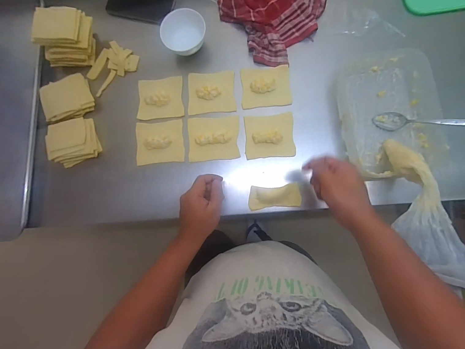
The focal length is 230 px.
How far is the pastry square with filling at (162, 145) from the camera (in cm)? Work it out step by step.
Edge pixels: (136, 142), (183, 142)
Actual size ~ 10.7 cm
Size in pixels = 183 - 136 = 47 px
Depth = focal length * actual size / size in pixels = 230 * 10.7 / 47 = 52.4 cm
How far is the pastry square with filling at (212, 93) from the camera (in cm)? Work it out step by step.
Edge pixels: (188, 93), (233, 93)
Actual size ~ 10.4 cm
Size in pixels = 233 - 188 = 45 px
Depth = focal length * actual size / size in pixels = 230 * 10.4 / 45 = 53.2 cm
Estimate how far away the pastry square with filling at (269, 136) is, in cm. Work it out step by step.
Edge pixels: (245, 145), (295, 145)
Actual size ~ 11.0 cm
Size in pixels = 295 - 245 = 50 px
Depth = focal length * actual size / size in pixels = 230 * 11.0 / 50 = 50.6 cm
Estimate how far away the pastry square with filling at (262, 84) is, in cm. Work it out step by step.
Edge pixels: (242, 89), (289, 85)
Actual size ~ 10.8 cm
Size in pixels = sqrt((289 - 242)**2 + (89 - 85)**2) = 47 px
Depth = focal length * actual size / size in pixels = 230 * 10.8 / 47 = 52.9 cm
